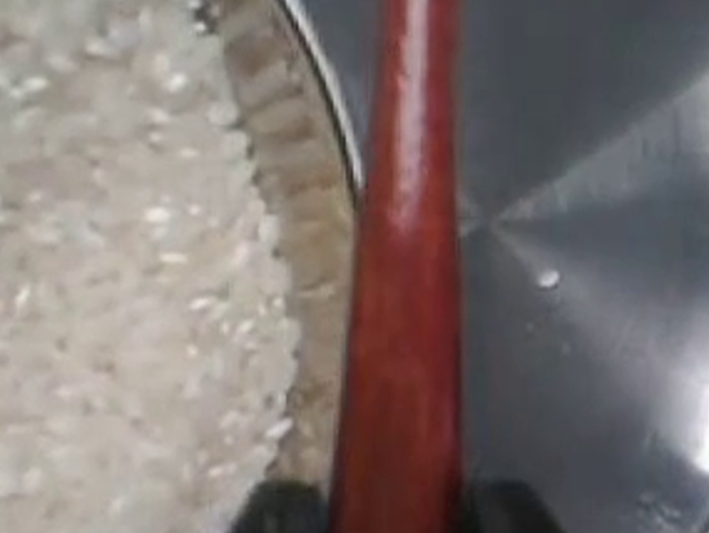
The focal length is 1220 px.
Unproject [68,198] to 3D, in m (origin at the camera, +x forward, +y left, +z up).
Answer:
(0.146, 0.034, 0.008)

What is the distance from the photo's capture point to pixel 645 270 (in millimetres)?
284

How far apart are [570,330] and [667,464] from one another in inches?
1.73

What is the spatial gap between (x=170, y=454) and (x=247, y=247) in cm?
2.8

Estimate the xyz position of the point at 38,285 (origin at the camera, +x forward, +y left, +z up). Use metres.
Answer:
(0.148, 0.038, -0.002)

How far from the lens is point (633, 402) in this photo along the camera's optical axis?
28.5cm

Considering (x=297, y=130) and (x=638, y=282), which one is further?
(x=638, y=282)

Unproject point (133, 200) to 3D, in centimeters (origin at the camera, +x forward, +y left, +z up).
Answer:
(15.0, 2.7, 0.8)

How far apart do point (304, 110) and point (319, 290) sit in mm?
24

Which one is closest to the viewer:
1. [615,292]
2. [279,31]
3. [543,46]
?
[279,31]

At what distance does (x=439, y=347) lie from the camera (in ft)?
0.350

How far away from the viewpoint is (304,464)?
0.550 feet

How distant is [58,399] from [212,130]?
1.50 inches

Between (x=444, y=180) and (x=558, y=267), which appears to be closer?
(x=444, y=180)

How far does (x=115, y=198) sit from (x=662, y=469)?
18.2cm

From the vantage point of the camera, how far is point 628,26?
0.879ft

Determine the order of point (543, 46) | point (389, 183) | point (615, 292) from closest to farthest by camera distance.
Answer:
point (389, 183)
point (543, 46)
point (615, 292)

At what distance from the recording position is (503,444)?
26.7cm

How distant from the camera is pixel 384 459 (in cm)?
10.5

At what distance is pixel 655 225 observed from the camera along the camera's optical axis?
0.284 meters

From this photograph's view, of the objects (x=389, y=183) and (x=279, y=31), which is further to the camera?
(x=279, y=31)

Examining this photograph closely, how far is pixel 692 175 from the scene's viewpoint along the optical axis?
288 millimetres

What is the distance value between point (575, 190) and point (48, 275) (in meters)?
0.149
